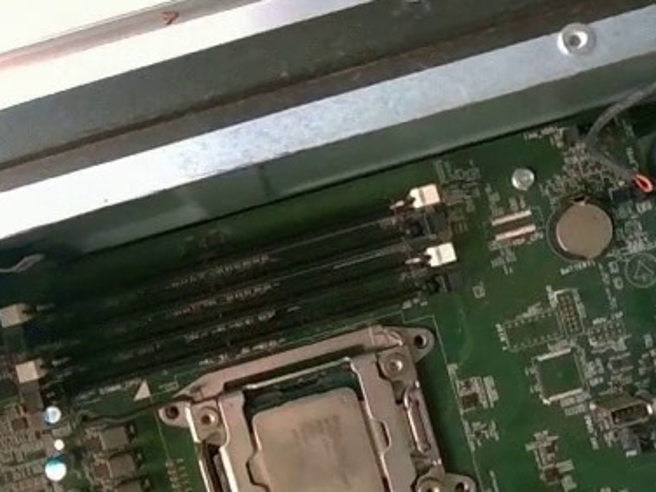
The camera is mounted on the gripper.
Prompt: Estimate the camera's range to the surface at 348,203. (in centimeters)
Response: 25.3 centimeters

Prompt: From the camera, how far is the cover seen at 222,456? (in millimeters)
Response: 242 millimeters

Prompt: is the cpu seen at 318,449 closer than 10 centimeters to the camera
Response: no

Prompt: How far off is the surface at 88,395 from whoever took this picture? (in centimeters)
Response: 24.5 centimeters

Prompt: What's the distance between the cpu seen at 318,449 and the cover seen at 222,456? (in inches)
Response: 1.3 inches

